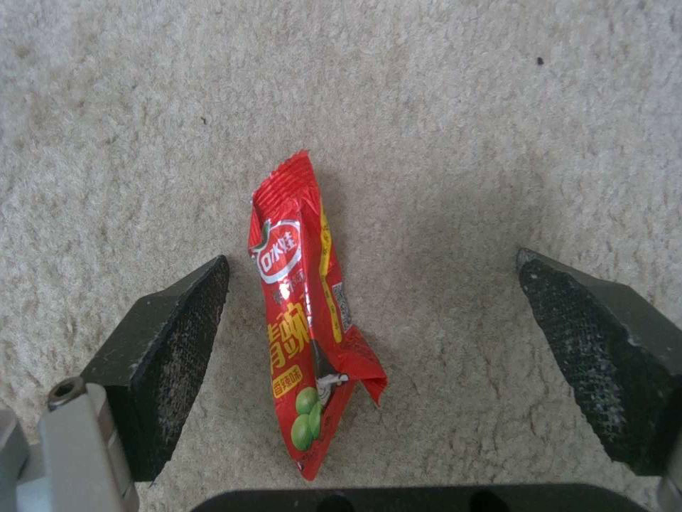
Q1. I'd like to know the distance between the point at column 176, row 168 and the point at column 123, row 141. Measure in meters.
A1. 0.023 m

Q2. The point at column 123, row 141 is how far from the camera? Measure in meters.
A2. 0.135 m, roughly.

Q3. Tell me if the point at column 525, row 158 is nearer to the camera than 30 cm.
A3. Yes

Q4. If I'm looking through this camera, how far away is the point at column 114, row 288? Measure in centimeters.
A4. About 14.1 cm.

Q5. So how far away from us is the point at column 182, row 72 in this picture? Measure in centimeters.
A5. 13.2 cm.

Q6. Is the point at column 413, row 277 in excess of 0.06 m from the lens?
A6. Yes

